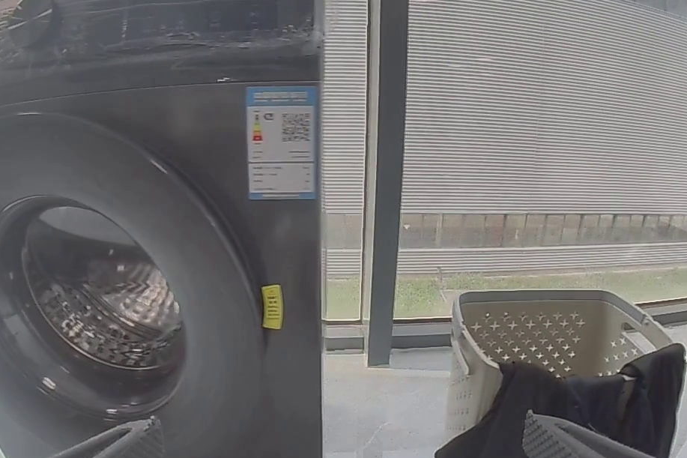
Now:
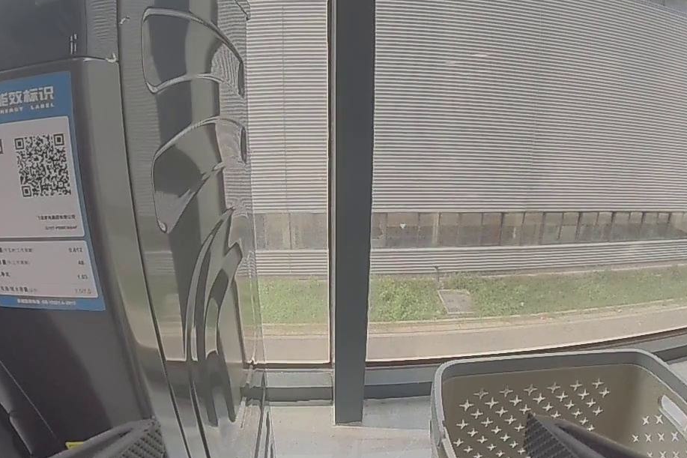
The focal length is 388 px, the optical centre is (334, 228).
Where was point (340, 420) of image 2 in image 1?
[371, 363]
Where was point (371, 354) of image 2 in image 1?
[398, 314]
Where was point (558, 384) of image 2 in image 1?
[544, 314]
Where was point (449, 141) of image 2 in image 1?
[460, 137]
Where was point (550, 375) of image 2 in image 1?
[537, 305]
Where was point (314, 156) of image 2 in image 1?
[355, 147]
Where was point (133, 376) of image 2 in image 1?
[320, 237]
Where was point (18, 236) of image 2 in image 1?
[273, 161]
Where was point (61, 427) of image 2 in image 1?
[263, 277]
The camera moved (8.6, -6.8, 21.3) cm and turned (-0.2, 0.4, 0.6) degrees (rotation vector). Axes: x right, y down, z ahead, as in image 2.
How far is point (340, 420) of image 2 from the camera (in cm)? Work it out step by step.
In image 1: (371, 363)
Lens distortion: too large to triangulate
Depth by eye ≈ 83.0 cm
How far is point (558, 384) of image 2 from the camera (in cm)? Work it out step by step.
In image 1: (544, 314)
Lens distortion: too large to triangulate
Depth by eye ≈ 51.4 cm
